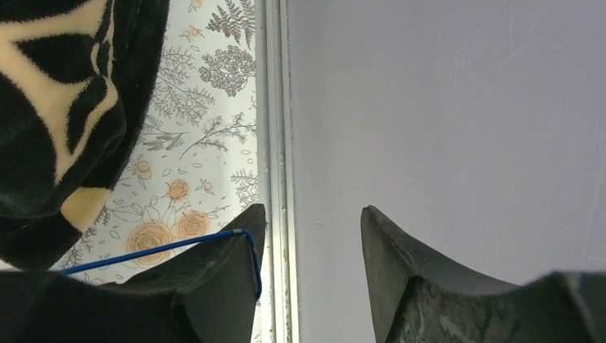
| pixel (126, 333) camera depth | 4.9 cm. |
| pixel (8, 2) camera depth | 16.1 cm. |
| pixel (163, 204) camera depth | 34.1 cm. |
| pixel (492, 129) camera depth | 25.5 cm. |
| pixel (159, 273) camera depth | 8.0 cm. |
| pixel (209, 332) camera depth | 7.3 cm. |
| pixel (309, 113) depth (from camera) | 43.9 cm. |
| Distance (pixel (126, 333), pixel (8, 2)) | 18.4 cm. |
